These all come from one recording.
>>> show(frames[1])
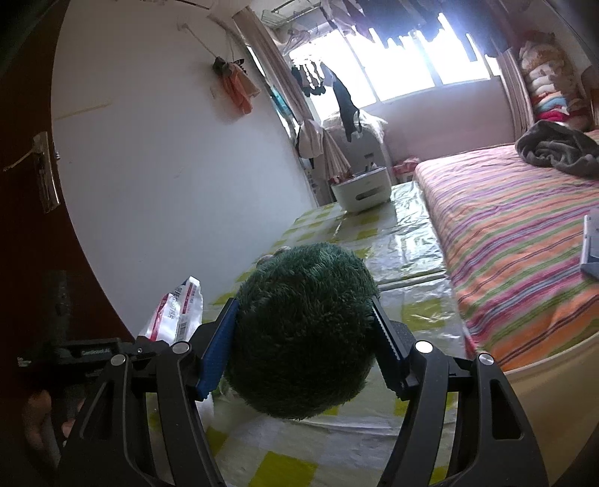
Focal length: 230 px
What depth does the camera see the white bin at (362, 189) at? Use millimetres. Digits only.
743

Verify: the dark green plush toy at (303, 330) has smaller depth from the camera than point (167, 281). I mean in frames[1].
Yep

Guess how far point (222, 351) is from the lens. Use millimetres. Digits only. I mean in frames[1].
86

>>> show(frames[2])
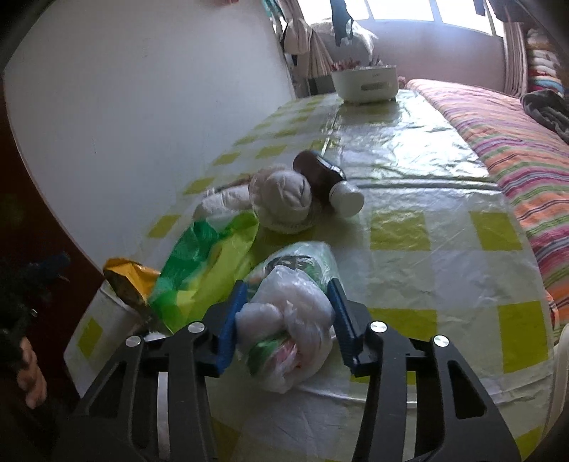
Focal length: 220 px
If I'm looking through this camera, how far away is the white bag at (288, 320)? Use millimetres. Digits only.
89

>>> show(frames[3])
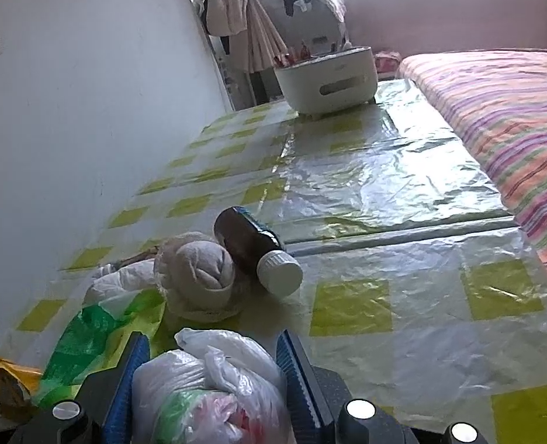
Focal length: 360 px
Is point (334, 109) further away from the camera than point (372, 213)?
Yep

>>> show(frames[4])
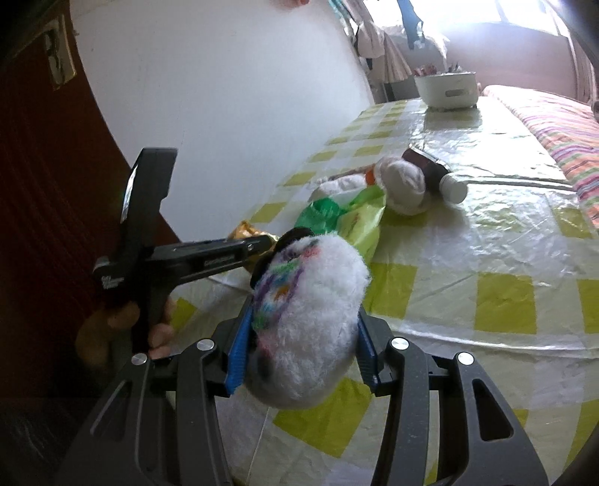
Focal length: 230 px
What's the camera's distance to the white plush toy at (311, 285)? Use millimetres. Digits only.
94

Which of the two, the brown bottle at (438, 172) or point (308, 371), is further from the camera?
brown bottle at (438, 172)

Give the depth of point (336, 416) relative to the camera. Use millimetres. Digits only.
119

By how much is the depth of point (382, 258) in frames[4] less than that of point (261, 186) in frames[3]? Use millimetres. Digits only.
274

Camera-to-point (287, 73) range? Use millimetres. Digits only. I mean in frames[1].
1480

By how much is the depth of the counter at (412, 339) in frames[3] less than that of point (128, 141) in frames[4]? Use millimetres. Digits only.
168

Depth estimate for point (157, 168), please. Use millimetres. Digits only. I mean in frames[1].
694

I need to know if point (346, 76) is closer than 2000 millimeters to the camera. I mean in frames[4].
Yep

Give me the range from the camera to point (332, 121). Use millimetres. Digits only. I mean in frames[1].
1883

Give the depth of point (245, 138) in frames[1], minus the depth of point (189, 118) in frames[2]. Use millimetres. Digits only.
539

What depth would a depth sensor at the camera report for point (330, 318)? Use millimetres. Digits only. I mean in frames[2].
94

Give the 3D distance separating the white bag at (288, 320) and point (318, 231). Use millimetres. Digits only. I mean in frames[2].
137

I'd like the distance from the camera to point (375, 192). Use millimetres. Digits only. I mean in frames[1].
746

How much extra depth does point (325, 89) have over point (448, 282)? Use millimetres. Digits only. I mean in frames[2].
1553

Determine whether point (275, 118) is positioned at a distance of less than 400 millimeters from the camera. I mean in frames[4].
Nope

